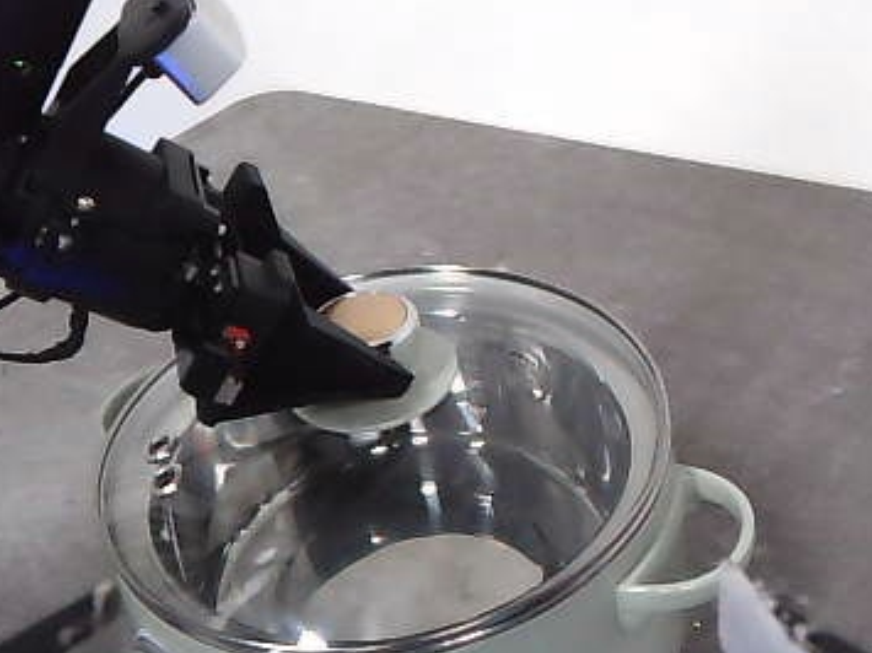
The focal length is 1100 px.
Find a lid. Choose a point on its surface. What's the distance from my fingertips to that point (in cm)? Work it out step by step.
Where the fingertips would meet: pixel (433, 615), depth: about 13.4 cm
Lid: pixel (286, 538), depth: about 55.4 cm
Forward = object depth - fingertip depth = 55.4 - 13.4 = 42.0 cm
Right of the fingertips: about -7.4 cm
Down from the fingertips: about 4.3 cm
Straight-line distance = sqrt(forward^2 + right^2 + down^2) = sqrt(42.0^2 + (-7.4)^2 + 4.3^2) = 42.9 cm
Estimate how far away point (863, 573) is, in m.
0.547
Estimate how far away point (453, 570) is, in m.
0.568
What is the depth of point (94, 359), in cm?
78.6
